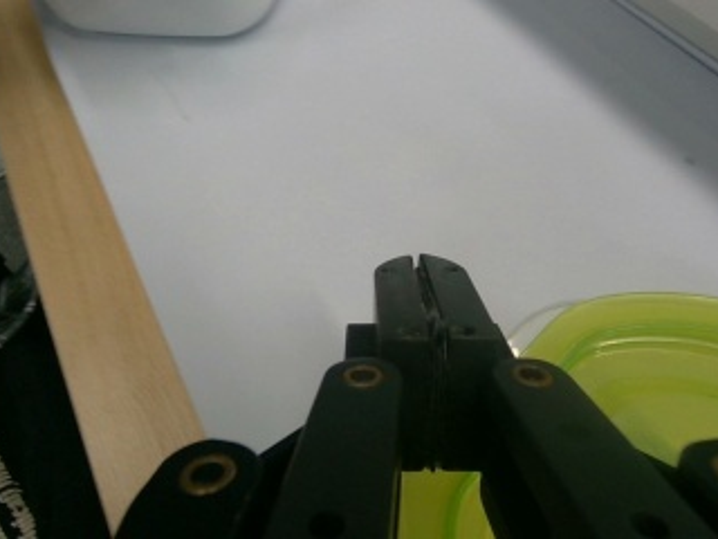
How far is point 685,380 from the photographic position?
0.14 metres

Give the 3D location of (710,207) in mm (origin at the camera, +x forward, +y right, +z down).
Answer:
(172, 127, -22)

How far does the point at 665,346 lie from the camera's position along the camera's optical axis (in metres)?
0.14

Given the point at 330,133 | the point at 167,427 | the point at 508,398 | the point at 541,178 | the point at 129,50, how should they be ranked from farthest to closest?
1. the point at 129,50
2. the point at 330,133
3. the point at 541,178
4. the point at 167,427
5. the point at 508,398

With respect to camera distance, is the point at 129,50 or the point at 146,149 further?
the point at 129,50

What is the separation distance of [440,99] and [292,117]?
6.5cm

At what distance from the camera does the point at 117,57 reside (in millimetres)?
243

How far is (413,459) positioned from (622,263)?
0.13m

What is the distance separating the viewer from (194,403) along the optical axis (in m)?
0.17

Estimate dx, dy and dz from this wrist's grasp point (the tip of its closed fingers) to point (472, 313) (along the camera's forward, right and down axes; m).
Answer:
(-0.027, 0.008, 0.001)

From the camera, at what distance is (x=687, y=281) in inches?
6.36

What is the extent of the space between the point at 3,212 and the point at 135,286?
44.48 inches

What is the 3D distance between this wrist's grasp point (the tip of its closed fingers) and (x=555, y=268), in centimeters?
8.1

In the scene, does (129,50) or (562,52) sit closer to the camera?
(562,52)

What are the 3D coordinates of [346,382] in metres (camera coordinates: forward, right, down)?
(0.071, -0.002, 0.016)

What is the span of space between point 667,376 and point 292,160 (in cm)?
15.4

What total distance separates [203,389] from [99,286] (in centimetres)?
7.2

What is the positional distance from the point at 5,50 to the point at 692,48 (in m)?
0.36

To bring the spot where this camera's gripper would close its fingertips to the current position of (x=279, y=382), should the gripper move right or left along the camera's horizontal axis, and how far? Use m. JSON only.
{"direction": "left", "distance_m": 0.039}

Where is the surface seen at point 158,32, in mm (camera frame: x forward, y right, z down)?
(242, -99, -117)

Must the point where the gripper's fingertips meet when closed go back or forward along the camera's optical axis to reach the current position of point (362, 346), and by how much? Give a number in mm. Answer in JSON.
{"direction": "back", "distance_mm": 24}

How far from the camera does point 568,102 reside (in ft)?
0.65

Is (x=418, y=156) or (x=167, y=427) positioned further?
(x=418, y=156)

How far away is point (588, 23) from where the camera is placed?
216 mm

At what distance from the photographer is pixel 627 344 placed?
0.14 m

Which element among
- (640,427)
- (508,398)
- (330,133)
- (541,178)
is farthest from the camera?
(330,133)

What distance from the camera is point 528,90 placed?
0.20m
